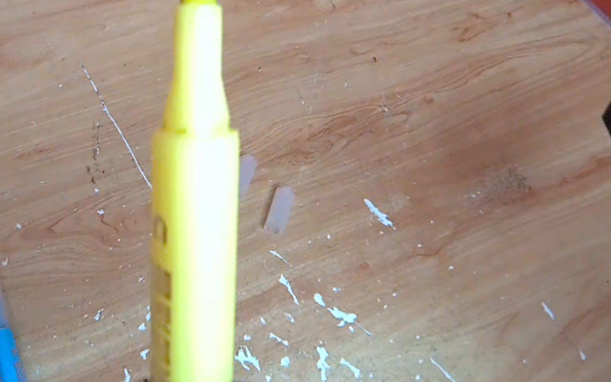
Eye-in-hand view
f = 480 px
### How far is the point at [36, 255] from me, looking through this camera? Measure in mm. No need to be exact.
334

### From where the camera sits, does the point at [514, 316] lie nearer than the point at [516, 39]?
Yes

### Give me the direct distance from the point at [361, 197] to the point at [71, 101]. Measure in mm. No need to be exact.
268

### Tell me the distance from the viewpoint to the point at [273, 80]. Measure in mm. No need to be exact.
467

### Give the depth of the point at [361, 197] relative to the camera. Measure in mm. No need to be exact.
438

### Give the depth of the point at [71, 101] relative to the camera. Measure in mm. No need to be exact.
395

